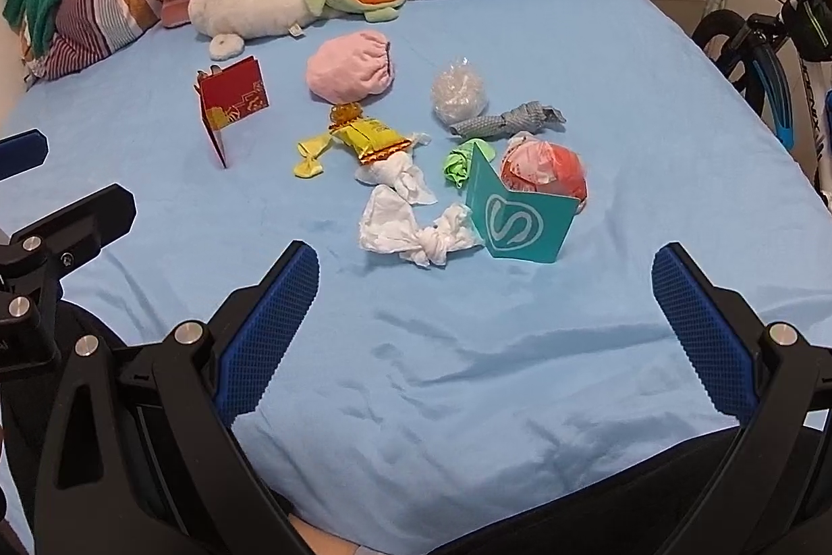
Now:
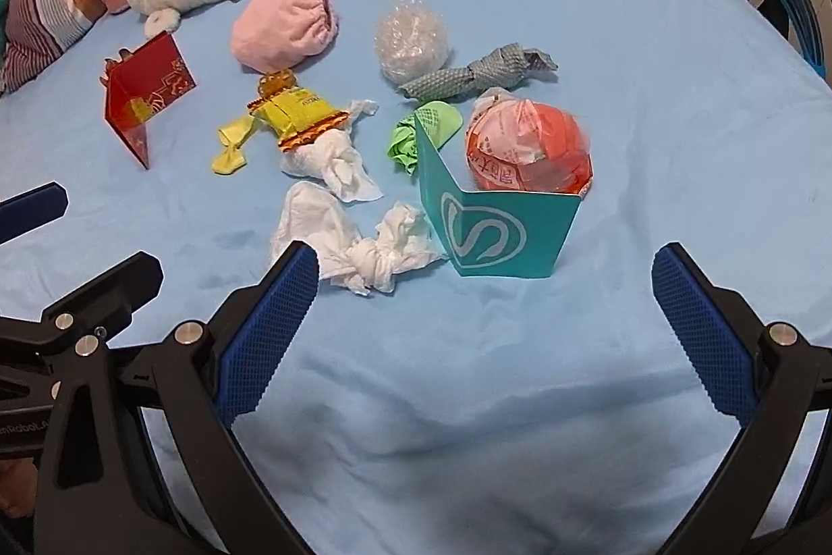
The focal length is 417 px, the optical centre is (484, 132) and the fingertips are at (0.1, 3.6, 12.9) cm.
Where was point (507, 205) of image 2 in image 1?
[535, 204]
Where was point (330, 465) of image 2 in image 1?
[388, 391]
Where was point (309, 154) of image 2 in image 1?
[383, 167]
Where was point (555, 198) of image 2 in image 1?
[568, 202]
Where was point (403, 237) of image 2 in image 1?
[457, 226]
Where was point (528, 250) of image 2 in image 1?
[541, 241]
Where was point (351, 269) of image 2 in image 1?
[417, 246]
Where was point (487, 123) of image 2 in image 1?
[518, 154]
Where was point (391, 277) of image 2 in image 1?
[446, 254]
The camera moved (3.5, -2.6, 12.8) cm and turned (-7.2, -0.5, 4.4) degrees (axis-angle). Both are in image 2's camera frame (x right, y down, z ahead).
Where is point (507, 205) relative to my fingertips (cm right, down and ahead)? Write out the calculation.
Match in image 1: (535, 204)
Lens distortion: small
Without the rotation = (535, 204) rotated by (7.2, 0.5, -4.4) degrees = (541, 147)
Parallax in y = 147 - 205 = -58 px
Pixels from centre = 147 - 132 = 15 px
Depth = (focal length · move down - pixels from centre · move ahead) / parallax = (417 · (-2.6) - 15 · 12.8) / (-58) = (-1084.2 - 192) / (-58) = -1276.2 / (-58) = 22.0 cm
Right of the camera = (x - centre x) · depth / focal length = (507 - 484) · 22.0 / 417 = 1.2 cm
Down from the camera = (y - centre y) · depth / focal length = (205 - 132) · 22.0 / 417 = 3.9 cm
From the fingertips = (right, down, depth) - fingertips = (1.2, 3.9, 22.0) - (0.1, 3.6, 12.9) = (1.1, 0.3, 9.1) cm
Between the fingers? no
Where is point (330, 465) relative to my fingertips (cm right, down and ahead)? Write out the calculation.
Match in image 1: (388, 391)
Lens distortion: too large to triangulate
Estimated depth ≈ 18.0 cm
Right of the camera ≈ -9.4 cm
Down from the camera ≈ 20.4 cm
From the fingertips = (right, down, depth) - fingertips = (-9.4, 20.4, 18.0) - (0.1, 3.6, 12.9) = (-9.5, 16.8, 5.1) cm
Between the fingers? no
